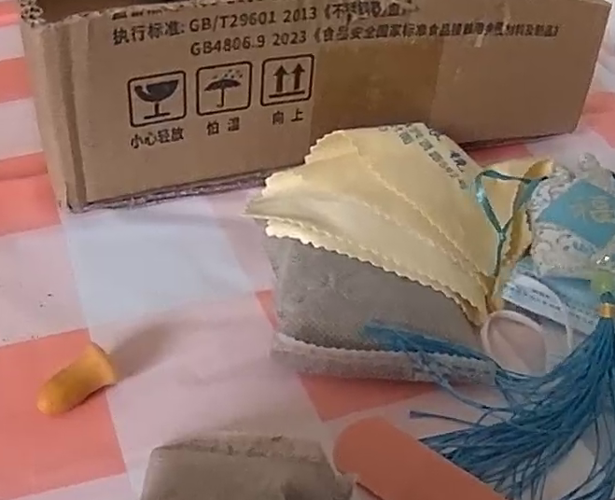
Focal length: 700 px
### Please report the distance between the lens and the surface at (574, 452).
Looks like 0.185 m.

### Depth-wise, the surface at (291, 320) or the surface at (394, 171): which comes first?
The surface at (291, 320), I think.

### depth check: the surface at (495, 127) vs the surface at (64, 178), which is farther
The surface at (495, 127), it's more distant.

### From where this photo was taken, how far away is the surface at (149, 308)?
The camera is 0.215 m from the surface at (149, 308).

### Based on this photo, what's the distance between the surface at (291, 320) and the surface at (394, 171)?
Straight line: 0.074 m.

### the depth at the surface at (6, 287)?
Depth: 0.215 m.

